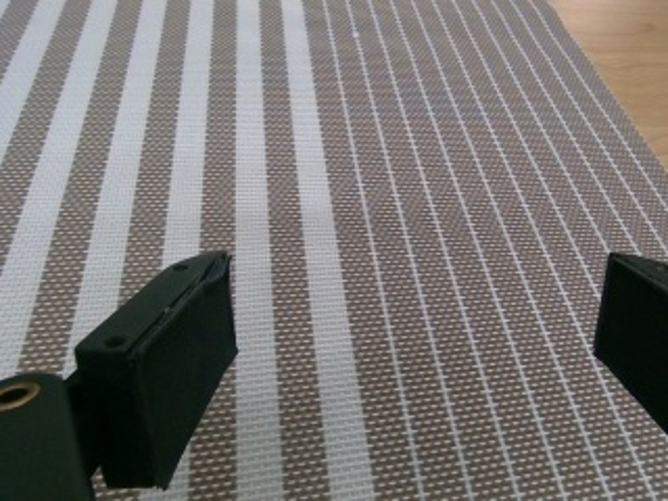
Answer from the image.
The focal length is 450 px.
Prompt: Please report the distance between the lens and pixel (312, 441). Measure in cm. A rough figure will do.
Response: About 12 centimetres.

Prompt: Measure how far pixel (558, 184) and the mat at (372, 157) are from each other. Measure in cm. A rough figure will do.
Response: Around 8 centimetres, point to point.

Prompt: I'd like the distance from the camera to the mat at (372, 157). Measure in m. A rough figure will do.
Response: Looks like 0.18 metres.

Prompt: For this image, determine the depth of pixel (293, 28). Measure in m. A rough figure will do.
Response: 0.23 metres.

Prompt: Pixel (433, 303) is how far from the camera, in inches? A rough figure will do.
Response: 6 inches from the camera.

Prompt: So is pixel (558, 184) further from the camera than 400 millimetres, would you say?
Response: No

